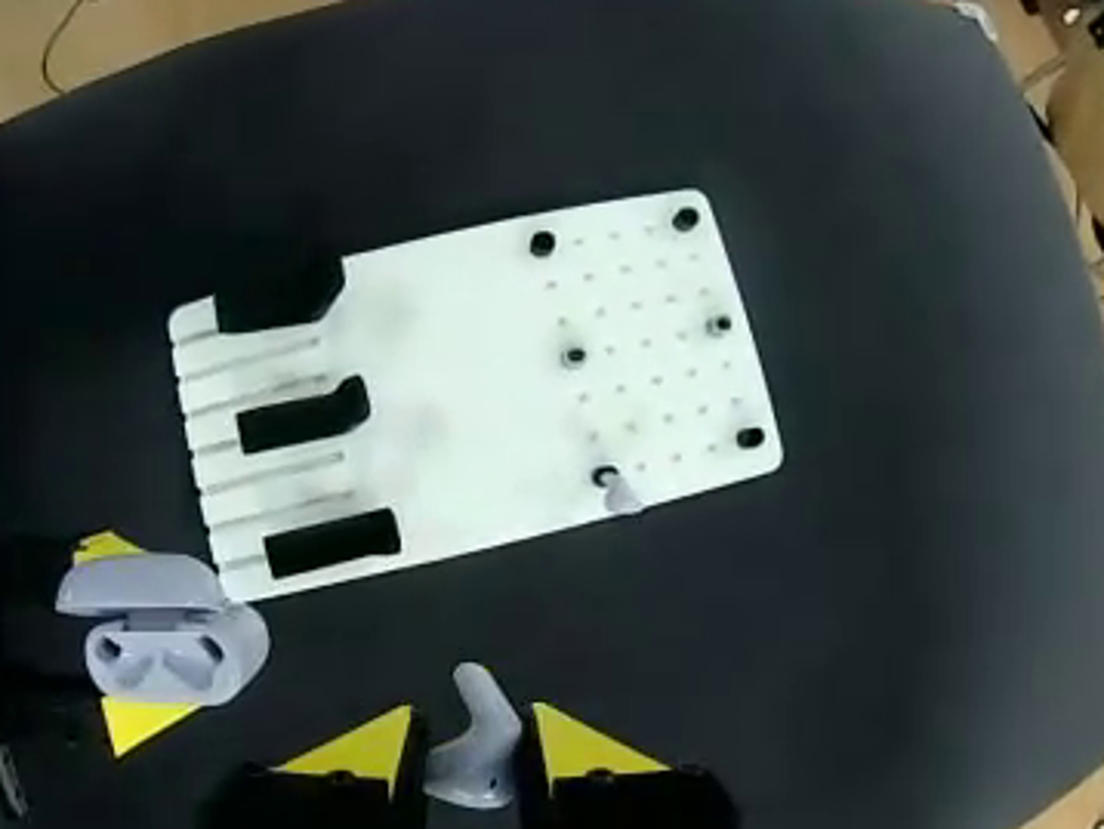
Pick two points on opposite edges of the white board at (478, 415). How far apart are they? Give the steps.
Real size ≈ 15.8 cm
Edge pixels: (443, 236), (504, 545)
Size in the image = sqrt((504 - 443)^2 + (545 - 236)^2) = 315 px
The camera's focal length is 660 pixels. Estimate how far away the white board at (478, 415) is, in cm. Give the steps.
Depth = focal length * real size / size in the image = 660 * 15.8 / 315 = 33.1 cm
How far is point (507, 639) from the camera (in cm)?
32.0
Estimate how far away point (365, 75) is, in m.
0.321
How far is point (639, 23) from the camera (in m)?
0.327
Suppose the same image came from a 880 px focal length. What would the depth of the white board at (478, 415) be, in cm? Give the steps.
Depth = focal length * real size / size in the image = 880 * 15.8 / 315 = 44.1 cm
